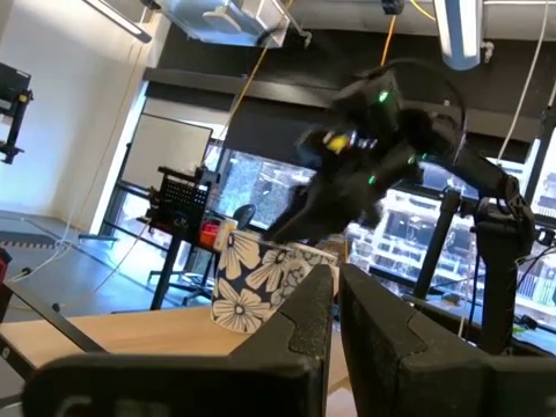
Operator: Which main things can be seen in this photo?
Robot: robot arm, gripper fingers, flower-patterned item, wooden table, whiteboard, windows, ceiling lights
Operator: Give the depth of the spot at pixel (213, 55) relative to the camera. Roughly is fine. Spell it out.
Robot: four hundred forty-four centimetres
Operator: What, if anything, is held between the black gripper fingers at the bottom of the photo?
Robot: nothing
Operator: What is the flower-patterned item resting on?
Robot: a wooden tabletop
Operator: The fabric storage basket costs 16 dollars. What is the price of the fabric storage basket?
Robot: 16 dollars
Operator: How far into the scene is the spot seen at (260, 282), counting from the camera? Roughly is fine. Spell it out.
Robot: forty-two centimetres
